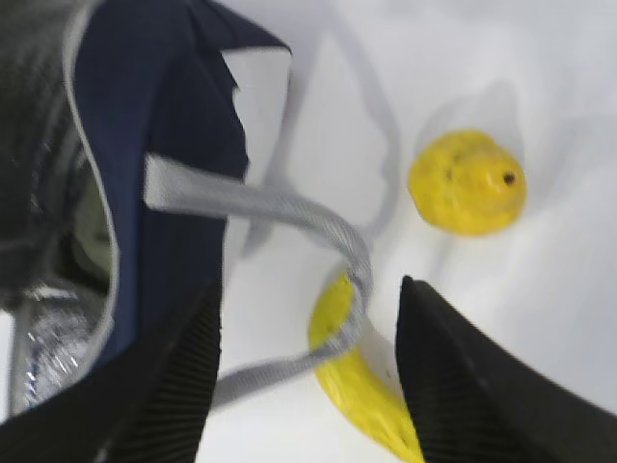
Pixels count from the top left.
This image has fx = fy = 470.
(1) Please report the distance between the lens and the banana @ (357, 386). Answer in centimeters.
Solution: From the viewpoint of this photo, the banana @ (357, 386) is 31.0 cm away.
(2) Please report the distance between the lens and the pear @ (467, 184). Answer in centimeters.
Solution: From the viewpoint of this photo, the pear @ (467, 184) is 27.3 cm away.
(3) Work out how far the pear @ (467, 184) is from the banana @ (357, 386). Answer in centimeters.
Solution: From the pear @ (467, 184) to the banana @ (357, 386) it is 14.7 cm.
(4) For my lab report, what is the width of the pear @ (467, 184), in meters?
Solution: From the image, the width of the pear @ (467, 184) is estimated at 0.066 m.
